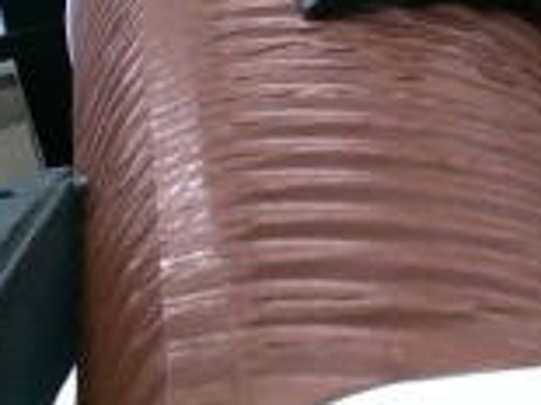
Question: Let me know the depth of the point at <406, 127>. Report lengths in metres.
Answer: The camera is 0.087 metres from the point at <406, 127>.

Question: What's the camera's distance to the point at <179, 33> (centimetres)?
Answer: Roughly 10.3 centimetres.

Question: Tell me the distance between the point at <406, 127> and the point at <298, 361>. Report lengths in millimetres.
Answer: That's roughly 32 millimetres.

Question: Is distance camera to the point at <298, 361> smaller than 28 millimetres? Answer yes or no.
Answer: No

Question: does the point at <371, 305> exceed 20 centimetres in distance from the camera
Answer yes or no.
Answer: No

